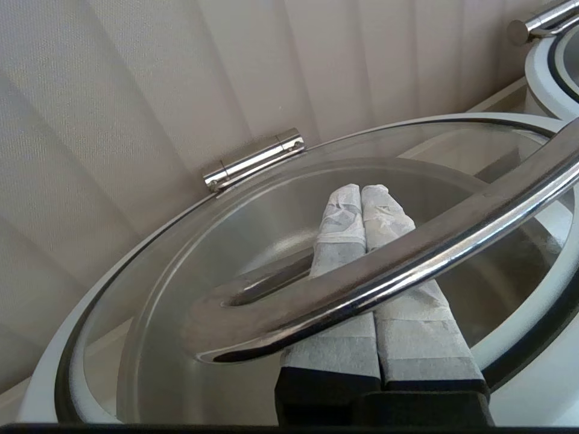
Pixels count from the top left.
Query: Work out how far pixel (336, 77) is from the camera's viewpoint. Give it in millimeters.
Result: about 446mm
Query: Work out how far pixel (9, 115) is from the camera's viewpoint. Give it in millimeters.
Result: about 342mm
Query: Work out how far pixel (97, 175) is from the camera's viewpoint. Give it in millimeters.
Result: about 393mm
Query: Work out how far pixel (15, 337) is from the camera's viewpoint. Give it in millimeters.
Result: about 439mm
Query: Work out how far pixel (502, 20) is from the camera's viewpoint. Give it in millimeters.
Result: about 502mm
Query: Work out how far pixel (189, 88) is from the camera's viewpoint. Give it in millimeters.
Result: about 388mm
